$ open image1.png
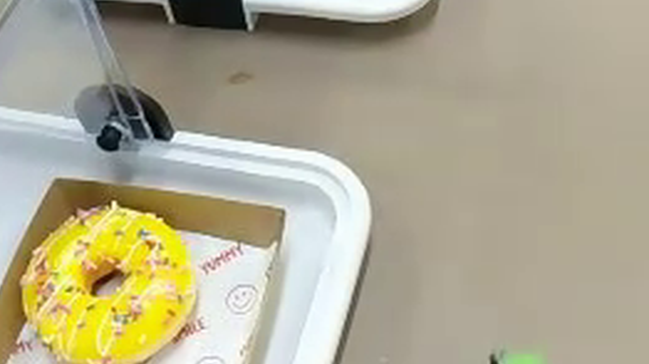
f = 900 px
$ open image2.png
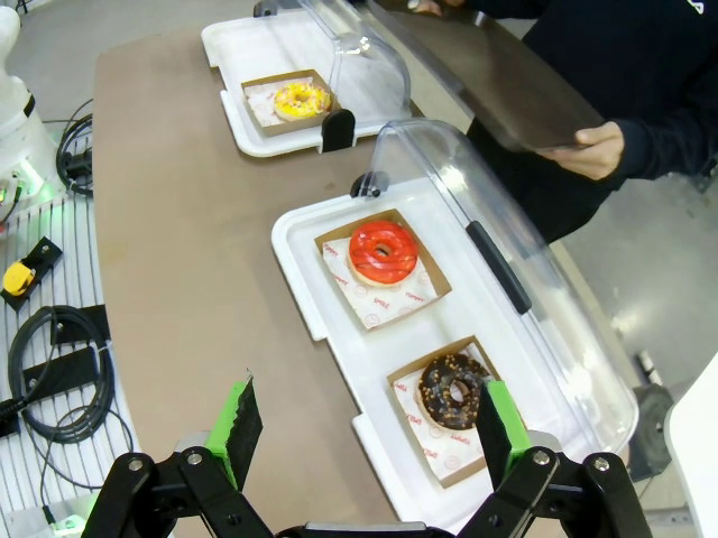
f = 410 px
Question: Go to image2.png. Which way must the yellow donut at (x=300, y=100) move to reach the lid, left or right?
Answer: Right

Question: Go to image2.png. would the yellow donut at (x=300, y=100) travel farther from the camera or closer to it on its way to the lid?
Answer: Closer

